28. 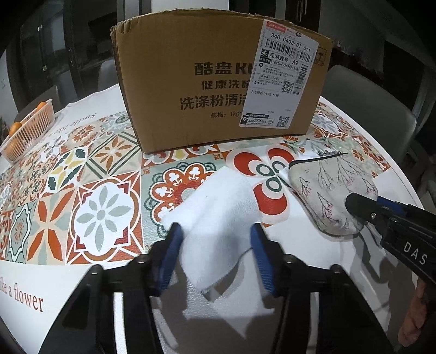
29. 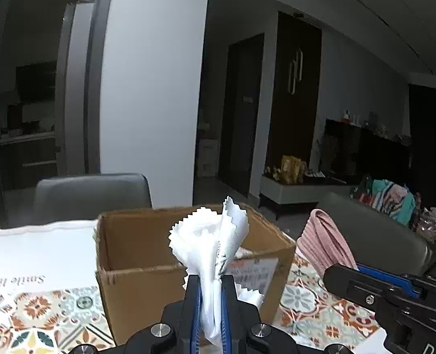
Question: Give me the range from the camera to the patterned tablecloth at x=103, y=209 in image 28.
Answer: 14 cm

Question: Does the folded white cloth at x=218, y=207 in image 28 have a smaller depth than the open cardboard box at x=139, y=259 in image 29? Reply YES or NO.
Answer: YES

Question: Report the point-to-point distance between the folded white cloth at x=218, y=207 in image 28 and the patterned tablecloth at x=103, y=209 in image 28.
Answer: 11 cm

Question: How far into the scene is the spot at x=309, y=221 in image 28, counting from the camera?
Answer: 13 cm

